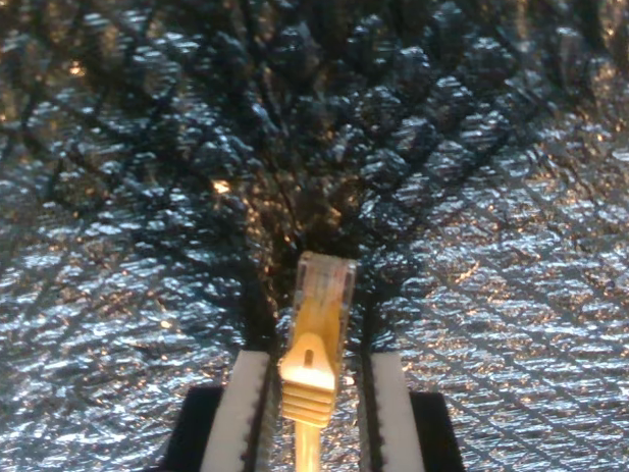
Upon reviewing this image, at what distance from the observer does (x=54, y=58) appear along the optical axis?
9.6 centimetres

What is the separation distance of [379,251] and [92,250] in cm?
5.4

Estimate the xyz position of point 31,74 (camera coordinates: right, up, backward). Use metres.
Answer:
(-0.044, 0.025, -0.097)

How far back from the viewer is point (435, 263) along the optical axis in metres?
0.124

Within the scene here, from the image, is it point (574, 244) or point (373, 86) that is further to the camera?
point (574, 244)

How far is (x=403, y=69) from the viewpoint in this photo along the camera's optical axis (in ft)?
0.332

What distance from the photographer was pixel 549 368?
142 mm

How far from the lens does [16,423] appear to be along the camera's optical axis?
139 millimetres

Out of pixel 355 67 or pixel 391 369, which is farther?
pixel 391 369

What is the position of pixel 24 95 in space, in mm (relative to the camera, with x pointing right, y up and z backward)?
(-46, 22, -99)

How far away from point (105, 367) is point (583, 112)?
0.348 ft

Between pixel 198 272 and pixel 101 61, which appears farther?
pixel 198 272

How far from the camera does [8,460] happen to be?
14.5cm

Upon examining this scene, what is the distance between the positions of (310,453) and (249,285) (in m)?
0.045

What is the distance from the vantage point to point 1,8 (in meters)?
0.092

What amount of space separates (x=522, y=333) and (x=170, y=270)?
0.250ft

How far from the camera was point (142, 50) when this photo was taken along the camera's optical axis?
0.318 ft

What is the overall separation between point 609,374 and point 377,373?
6.2 centimetres

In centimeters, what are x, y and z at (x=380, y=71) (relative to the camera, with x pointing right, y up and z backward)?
(1.1, 2.7, -10.1)

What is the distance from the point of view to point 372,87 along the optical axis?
103 mm

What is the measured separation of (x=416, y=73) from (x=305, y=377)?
6.0cm
